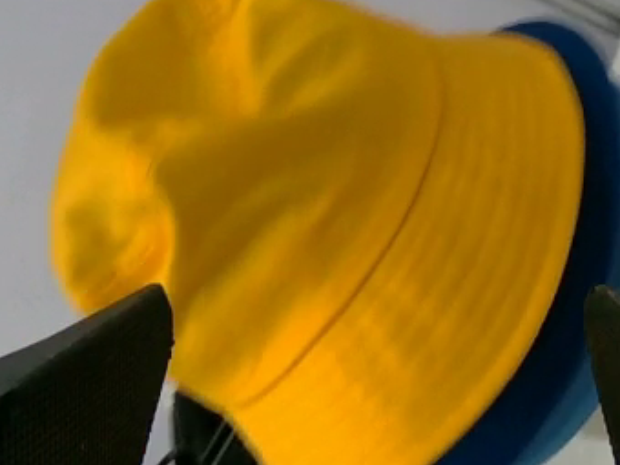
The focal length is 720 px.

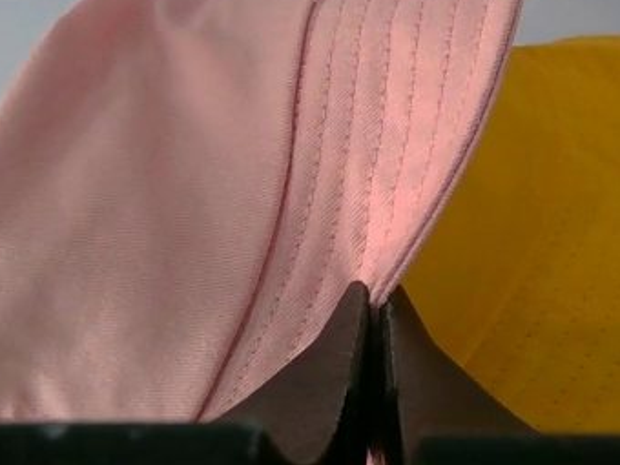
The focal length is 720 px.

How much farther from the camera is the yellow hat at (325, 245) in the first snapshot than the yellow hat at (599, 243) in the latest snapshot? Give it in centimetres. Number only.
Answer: 5.6
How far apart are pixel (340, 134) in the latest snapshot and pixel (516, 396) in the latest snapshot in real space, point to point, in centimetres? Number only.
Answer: 7.4
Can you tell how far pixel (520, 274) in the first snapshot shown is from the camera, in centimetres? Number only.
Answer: 21.5
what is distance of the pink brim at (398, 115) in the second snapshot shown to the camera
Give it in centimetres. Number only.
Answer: 15.4
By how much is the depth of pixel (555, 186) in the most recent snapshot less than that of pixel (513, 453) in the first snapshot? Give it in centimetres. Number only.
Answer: 5.7
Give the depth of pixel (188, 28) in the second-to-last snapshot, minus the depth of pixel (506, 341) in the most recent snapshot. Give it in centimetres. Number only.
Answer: 11.1
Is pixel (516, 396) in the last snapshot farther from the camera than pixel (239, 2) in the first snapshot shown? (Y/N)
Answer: N
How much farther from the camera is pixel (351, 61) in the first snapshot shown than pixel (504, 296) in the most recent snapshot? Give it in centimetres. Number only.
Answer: 6.9
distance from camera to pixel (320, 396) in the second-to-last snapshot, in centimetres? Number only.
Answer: 22.9
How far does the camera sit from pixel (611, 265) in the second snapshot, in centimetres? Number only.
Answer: 16.9
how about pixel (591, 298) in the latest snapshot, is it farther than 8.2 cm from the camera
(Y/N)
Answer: Y
